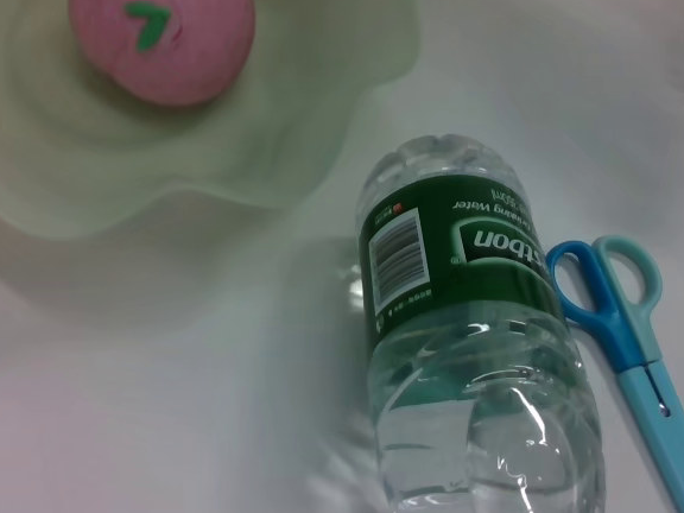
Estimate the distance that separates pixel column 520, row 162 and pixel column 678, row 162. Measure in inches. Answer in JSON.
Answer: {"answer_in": 3.1}
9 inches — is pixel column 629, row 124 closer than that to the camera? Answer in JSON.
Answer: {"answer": false}
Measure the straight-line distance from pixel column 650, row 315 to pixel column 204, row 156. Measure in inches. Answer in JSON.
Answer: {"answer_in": 7.5}
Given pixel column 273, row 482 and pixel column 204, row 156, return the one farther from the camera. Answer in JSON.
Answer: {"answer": "pixel column 204, row 156"}
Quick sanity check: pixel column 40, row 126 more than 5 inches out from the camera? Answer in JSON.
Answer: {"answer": true}
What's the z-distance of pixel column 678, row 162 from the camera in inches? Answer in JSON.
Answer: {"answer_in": 13.3}
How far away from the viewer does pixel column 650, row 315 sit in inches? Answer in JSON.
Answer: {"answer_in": 11.7}
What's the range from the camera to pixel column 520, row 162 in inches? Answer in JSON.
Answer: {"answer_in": 12.6}
